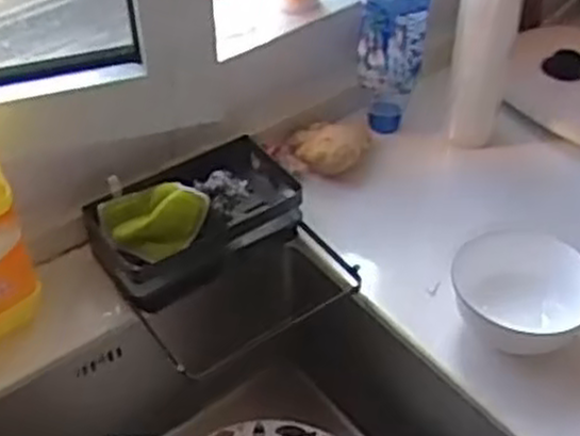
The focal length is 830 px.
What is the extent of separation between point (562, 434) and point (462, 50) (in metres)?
0.439

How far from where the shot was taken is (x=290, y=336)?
854 mm

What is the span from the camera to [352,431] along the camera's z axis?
89.2 centimetres

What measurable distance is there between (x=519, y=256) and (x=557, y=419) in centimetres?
15.1

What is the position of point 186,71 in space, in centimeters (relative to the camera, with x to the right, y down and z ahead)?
(-10.8, -15.2, 87.2)

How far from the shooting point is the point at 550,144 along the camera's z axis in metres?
1.011

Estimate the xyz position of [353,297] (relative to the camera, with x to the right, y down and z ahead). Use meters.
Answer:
(0.063, 0.079, 0.832)

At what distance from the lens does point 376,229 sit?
973mm

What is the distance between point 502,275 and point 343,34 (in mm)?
366

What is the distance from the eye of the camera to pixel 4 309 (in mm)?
749

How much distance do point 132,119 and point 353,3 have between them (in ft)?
1.148

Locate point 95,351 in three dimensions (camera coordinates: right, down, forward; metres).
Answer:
(-0.193, 0.132, 0.808)

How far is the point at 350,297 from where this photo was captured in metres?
0.831

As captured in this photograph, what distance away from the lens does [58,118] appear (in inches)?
29.20

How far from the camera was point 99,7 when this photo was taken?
2.815ft

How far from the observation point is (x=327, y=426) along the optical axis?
0.914 meters

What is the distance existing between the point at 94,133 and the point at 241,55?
0.752 ft

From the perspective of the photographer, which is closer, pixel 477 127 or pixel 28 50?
pixel 28 50

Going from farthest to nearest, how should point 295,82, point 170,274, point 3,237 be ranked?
1. point 295,82
2. point 170,274
3. point 3,237

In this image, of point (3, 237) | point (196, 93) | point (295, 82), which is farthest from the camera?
point (295, 82)

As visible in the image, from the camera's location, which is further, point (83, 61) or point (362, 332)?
point (362, 332)

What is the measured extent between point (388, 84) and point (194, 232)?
1.028ft

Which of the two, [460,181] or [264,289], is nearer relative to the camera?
[264,289]
